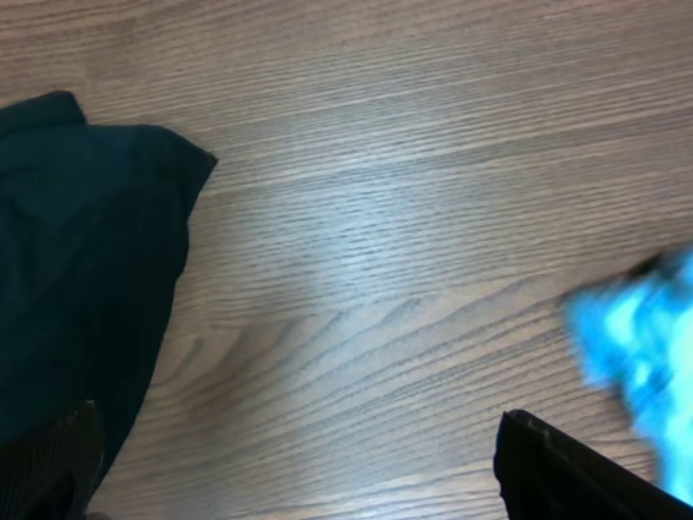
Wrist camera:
> would 41 centimeters of forward travel leave the gripper short of the black garment located at 13,215
Reply YES or NO.
NO
> Which way should the end effector shift to line up with the black garment located at 13,215, left or right? Tell me briefly.
Left, I think.
